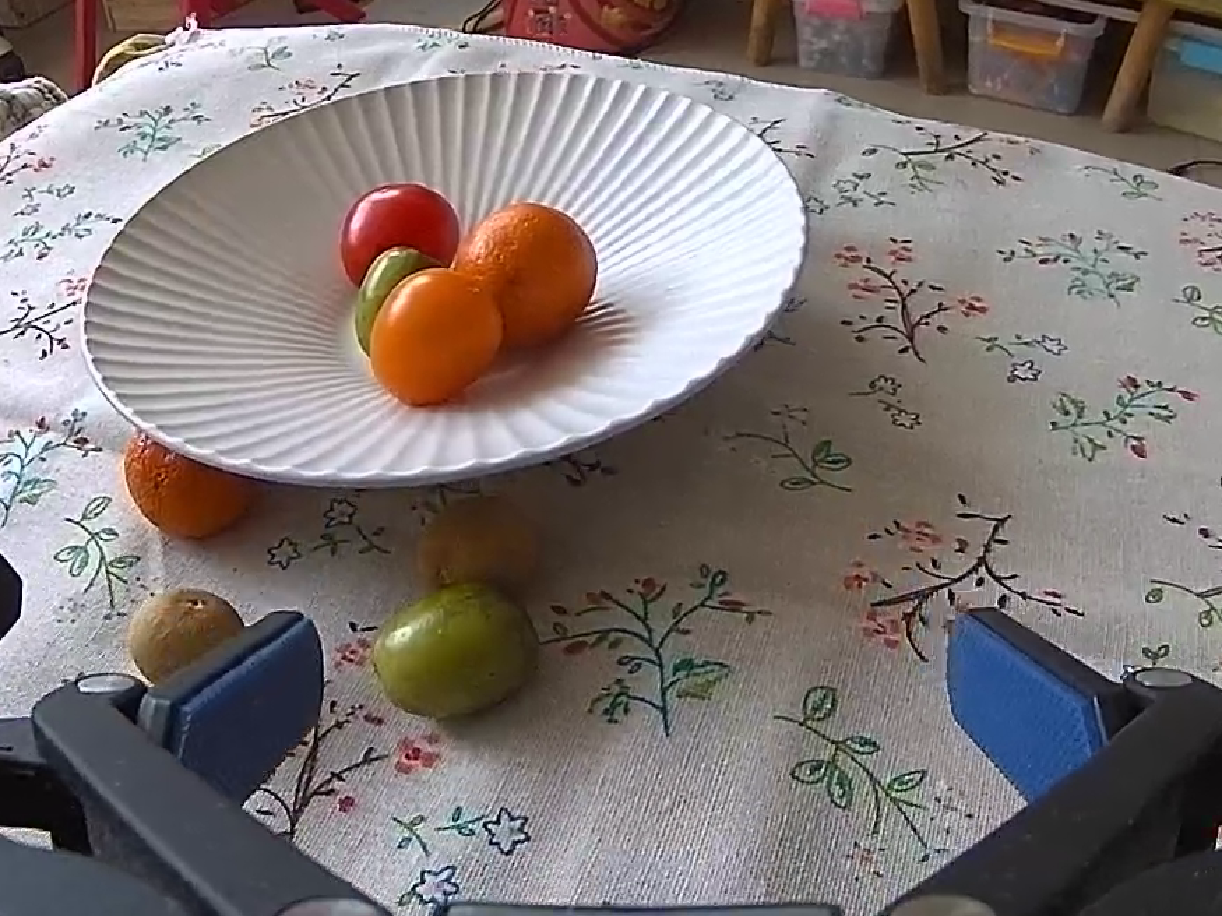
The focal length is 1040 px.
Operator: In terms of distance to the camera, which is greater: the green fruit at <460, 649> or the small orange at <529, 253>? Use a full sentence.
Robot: Measured from the camera, the farther of the green fruit at <460, 649> and the small orange at <529, 253> is the small orange.
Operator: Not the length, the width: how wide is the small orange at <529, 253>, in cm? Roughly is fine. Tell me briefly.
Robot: For the small orange at <529, 253>, the width is 3 cm.
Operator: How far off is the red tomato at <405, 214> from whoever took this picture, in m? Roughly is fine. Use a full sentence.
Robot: The z-distance from the camera to the red tomato at <405, 214> is 0.31 m.
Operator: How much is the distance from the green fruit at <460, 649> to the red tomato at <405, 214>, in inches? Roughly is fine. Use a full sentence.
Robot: Measured in 3D, the distance from the green fruit at <460, 649> to the red tomato at <405, 214> is 6 in.
